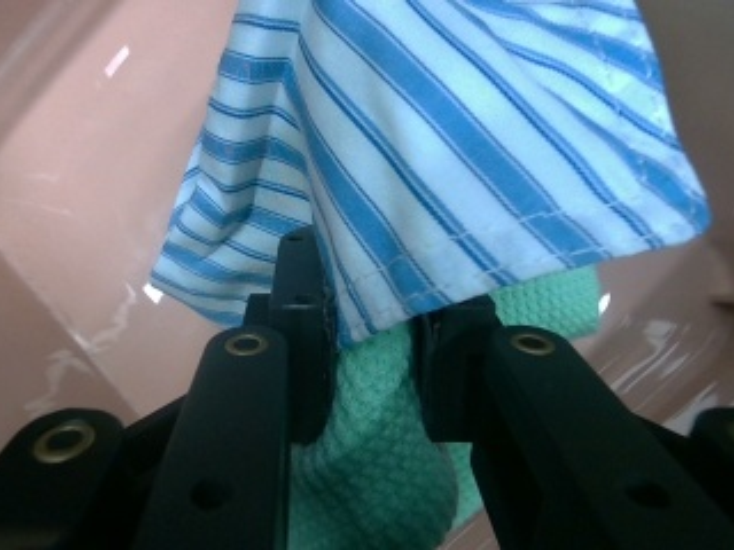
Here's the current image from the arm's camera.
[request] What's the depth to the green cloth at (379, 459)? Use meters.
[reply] 0.082 meters
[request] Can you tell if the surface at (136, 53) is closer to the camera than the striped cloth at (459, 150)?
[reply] No
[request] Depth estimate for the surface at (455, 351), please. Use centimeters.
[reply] 8.2 centimeters
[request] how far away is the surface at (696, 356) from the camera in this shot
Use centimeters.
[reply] 16.1 centimeters
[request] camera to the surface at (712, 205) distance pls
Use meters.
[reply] 0.160 meters
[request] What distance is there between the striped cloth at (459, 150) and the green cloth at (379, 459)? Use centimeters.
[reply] 5.2 centimeters
